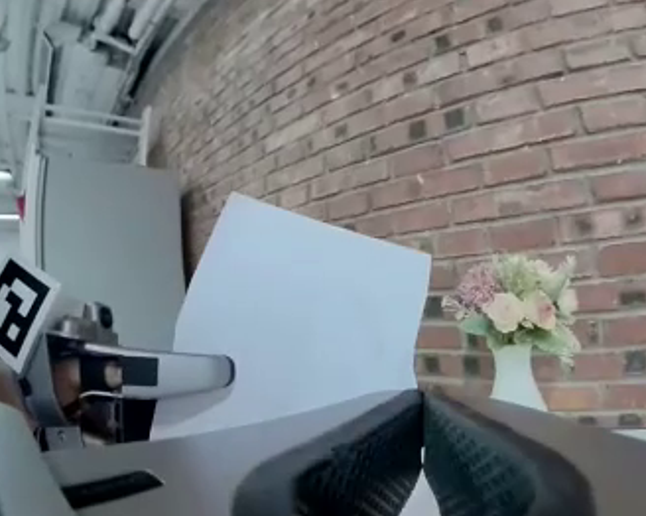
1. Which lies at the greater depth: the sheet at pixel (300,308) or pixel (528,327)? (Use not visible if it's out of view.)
pixel (528,327)
